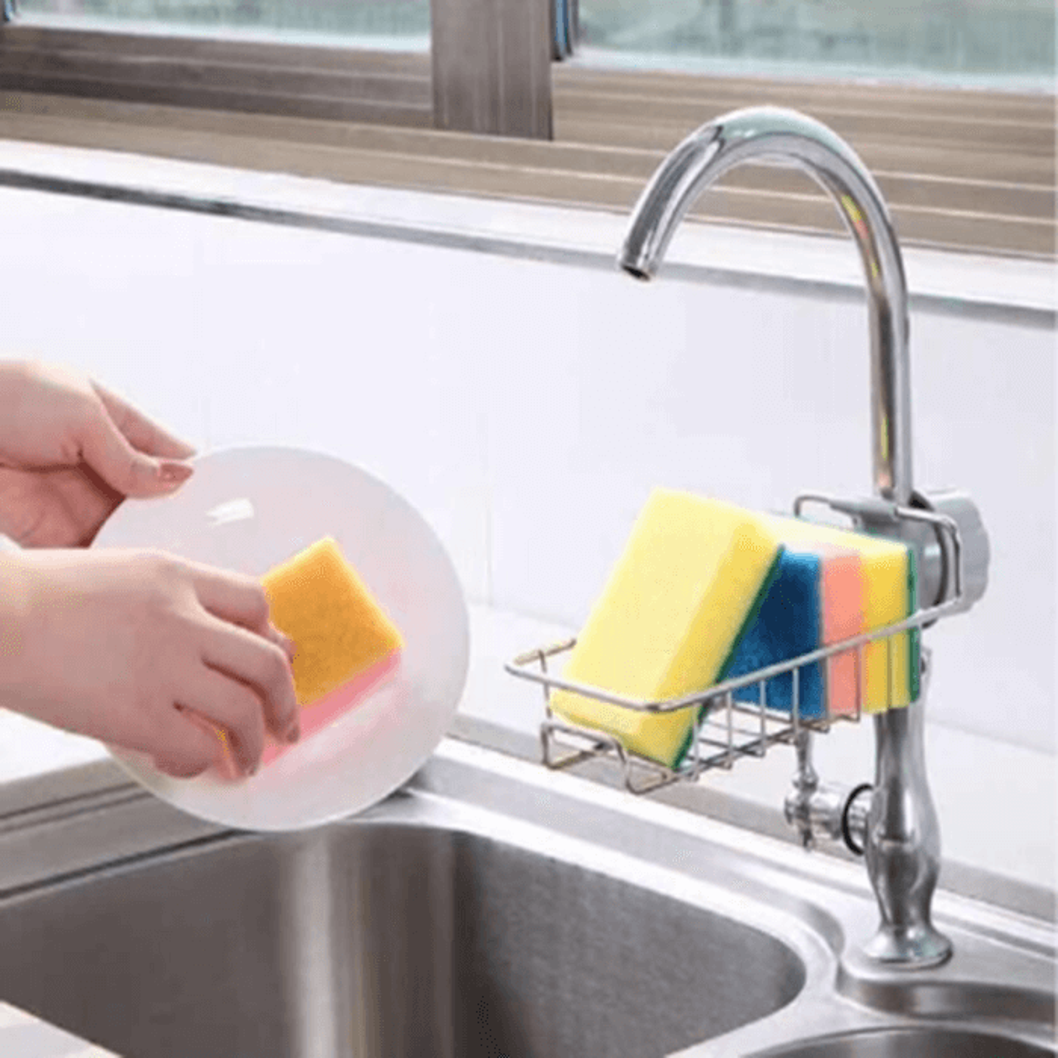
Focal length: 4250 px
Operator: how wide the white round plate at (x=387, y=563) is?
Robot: 18 cm
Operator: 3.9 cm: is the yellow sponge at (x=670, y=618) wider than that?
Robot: Yes
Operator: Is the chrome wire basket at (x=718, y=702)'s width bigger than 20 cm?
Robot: No
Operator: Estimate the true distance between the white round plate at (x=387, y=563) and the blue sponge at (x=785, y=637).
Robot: 27 cm
